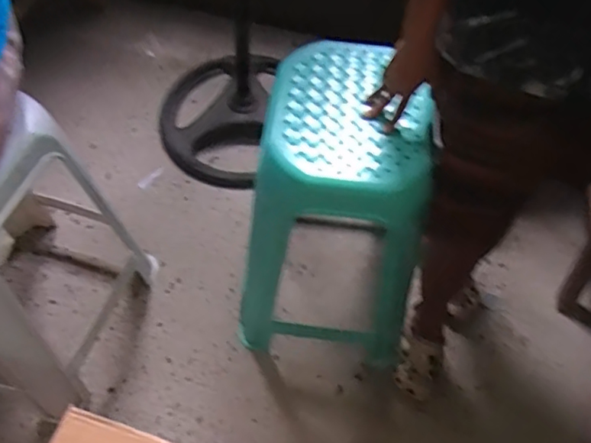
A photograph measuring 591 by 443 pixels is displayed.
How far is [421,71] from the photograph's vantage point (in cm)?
93.9

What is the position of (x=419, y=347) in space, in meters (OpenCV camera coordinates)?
(0.293, 0.297, 1.387)

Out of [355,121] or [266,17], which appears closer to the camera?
[355,121]

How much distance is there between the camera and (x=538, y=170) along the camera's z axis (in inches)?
37.53

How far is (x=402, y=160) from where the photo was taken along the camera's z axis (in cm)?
94.4

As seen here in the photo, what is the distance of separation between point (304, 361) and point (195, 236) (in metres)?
0.485

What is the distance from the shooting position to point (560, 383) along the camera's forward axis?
56.21 inches

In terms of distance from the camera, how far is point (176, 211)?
5.550 feet

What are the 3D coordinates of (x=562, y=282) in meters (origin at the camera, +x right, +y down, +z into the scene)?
(0.716, 0.165, 1.575)

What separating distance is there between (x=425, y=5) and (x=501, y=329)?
948 mm

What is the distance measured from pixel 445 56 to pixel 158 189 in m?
1.080

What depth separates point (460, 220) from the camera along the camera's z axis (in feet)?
3.418

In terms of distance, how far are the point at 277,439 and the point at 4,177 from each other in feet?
2.666

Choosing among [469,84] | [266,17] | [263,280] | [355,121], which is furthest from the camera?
[266,17]

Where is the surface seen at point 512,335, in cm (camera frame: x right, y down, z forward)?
(55.9, 29.4, 151.1)

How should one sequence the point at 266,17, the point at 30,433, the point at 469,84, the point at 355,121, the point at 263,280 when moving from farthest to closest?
1. the point at 266,17
2. the point at 30,433
3. the point at 263,280
4. the point at 355,121
5. the point at 469,84

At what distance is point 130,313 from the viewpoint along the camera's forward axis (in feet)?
4.984

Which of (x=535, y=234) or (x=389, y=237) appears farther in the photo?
(x=535, y=234)

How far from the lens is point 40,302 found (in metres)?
1.508

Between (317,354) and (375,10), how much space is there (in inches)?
40.35

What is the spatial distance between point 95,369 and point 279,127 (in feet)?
2.592

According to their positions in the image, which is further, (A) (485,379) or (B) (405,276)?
(A) (485,379)

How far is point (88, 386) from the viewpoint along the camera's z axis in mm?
1364
